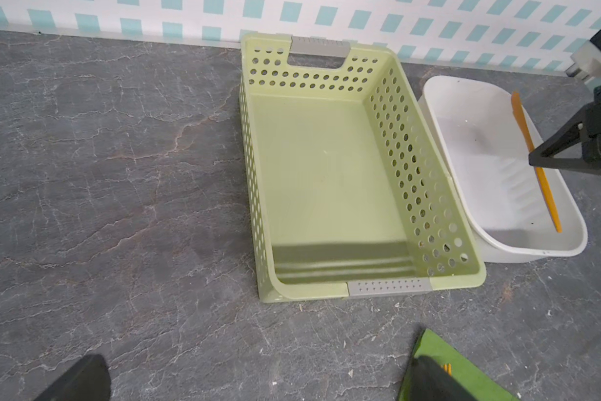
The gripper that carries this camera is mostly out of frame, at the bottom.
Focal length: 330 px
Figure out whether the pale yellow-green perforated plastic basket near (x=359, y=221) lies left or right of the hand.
I'm going with right.
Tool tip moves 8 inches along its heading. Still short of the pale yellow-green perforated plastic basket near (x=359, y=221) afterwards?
Yes
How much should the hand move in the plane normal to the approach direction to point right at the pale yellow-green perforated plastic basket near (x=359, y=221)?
Move 5.1 inches to the right and 4.8 inches down.
